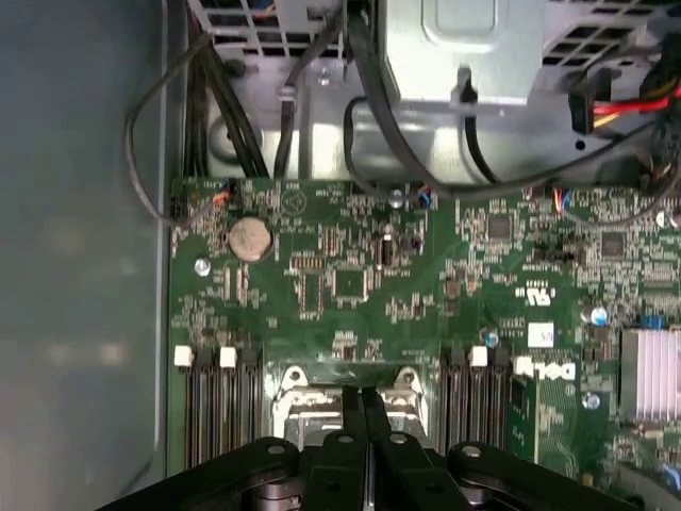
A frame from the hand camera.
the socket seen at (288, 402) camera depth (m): 0.20
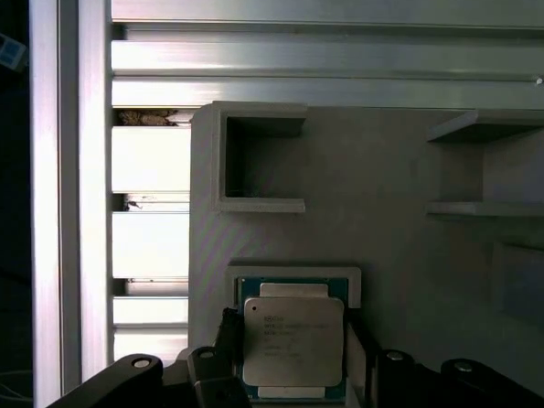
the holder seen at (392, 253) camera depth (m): 0.17
